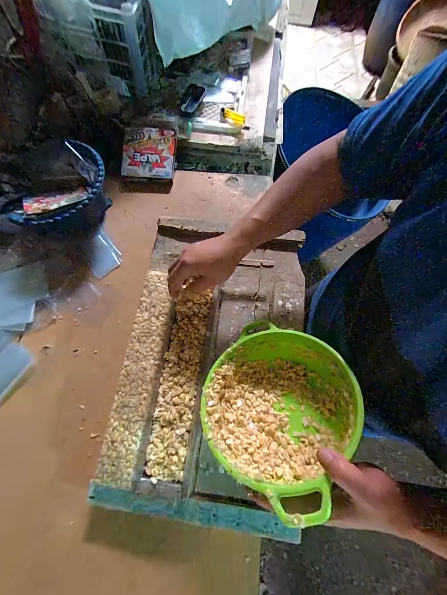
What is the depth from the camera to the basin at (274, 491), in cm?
36.5
